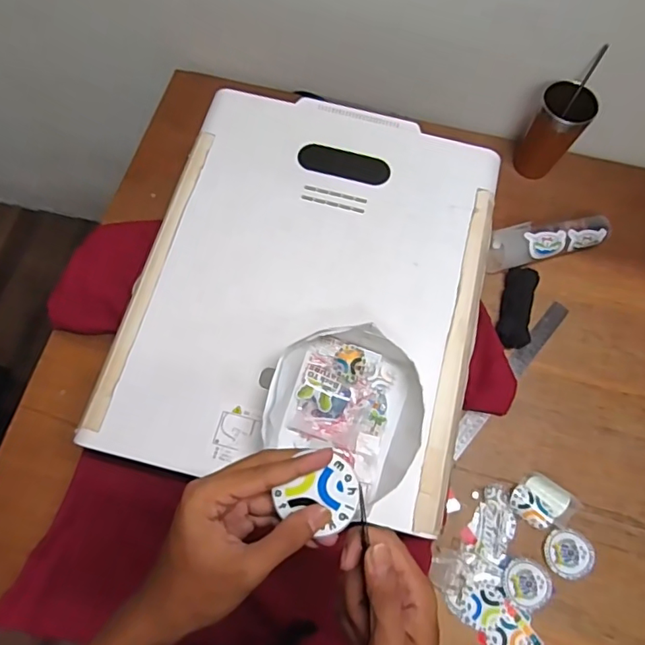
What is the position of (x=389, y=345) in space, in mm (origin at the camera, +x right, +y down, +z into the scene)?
(72, 25, 562)

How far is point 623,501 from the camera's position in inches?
28.17

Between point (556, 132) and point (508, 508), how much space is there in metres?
0.564

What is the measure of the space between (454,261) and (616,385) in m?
0.355

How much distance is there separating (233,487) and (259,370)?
9.73 inches

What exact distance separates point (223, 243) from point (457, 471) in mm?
438

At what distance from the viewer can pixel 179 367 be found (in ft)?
1.933

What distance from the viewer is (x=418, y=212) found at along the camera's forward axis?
0.662 meters

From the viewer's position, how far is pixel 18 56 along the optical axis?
5.099 feet

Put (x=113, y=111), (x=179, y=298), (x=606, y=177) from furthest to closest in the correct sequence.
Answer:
(x=113, y=111), (x=606, y=177), (x=179, y=298)

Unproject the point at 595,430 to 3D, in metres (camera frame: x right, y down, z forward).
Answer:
(0.392, 0.155, 0.745)

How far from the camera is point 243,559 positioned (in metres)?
0.335

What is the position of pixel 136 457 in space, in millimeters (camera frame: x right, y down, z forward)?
(-201, 146, 562)

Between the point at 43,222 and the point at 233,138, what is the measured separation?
1.329m

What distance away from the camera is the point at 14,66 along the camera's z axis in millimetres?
1556

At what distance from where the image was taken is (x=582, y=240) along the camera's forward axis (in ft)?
2.677

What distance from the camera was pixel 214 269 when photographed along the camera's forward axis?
63.0 centimetres

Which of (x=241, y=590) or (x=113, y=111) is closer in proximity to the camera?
(x=241, y=590)

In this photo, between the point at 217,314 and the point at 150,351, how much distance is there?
87 millimetres

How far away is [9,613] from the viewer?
24.17 inches

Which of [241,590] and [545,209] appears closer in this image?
[241,590]

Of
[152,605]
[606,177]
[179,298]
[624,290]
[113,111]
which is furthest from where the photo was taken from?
[113,111]

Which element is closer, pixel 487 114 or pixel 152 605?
pixel 152 605
